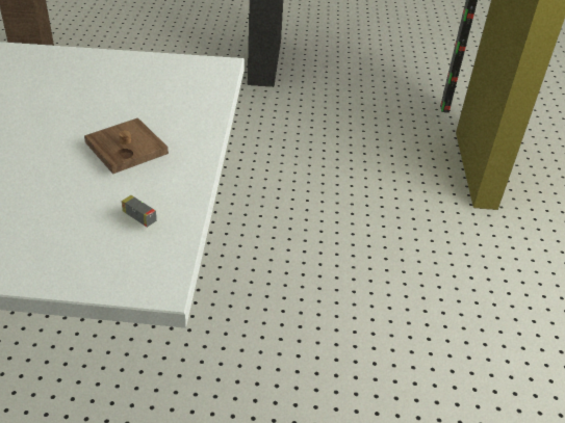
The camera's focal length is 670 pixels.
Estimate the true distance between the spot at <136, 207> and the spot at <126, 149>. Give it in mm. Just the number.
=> 158
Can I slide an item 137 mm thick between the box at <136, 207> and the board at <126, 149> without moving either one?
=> no
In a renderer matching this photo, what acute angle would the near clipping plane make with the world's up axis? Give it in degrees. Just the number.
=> 40
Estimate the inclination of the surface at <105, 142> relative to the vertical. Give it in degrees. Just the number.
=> 90
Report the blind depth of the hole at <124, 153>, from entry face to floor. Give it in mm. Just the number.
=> 8
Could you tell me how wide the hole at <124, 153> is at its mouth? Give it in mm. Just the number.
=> 30
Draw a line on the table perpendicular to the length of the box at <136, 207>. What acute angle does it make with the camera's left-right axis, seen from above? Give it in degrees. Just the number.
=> 54
